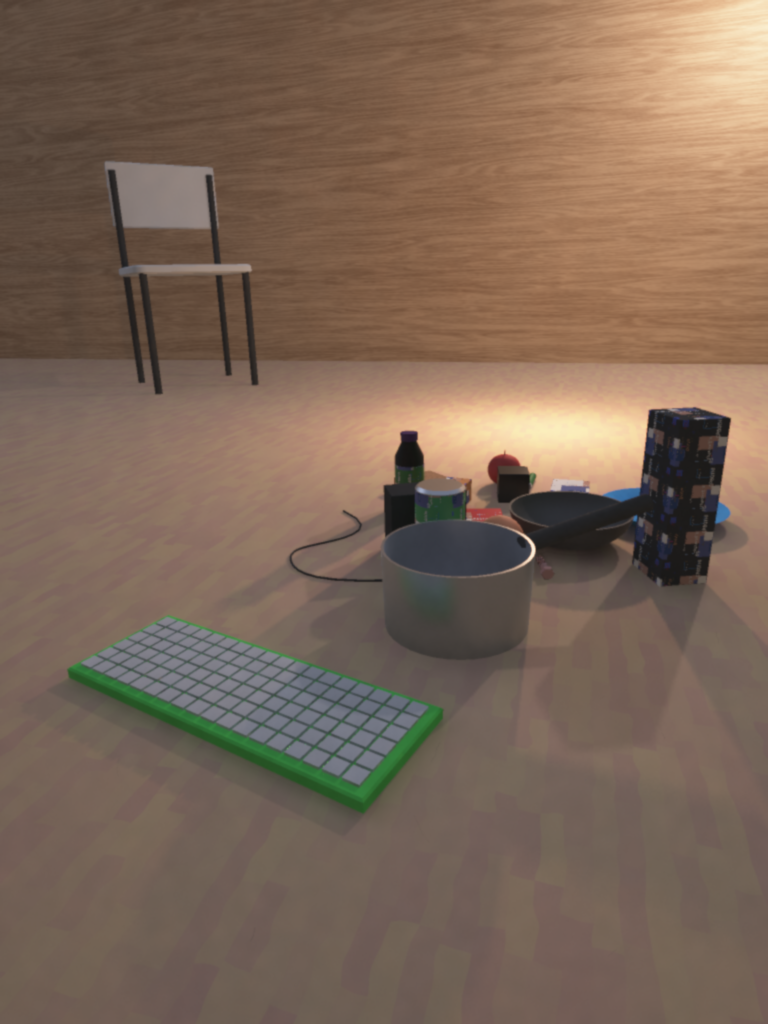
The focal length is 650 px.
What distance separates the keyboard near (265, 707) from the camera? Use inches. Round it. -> 23 inches.
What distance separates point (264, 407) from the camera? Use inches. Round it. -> 85 inches.
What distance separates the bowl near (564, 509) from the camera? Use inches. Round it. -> 41 inches.
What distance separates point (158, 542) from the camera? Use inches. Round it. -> 40 inches.
